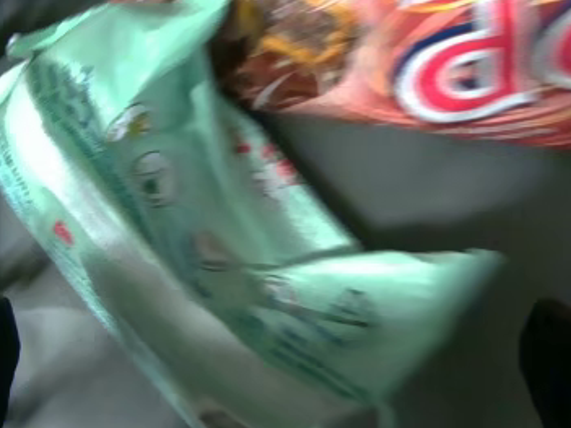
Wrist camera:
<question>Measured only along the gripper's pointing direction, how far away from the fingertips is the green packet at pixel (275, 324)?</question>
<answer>0.7 cm in the pointing direction.</answer>
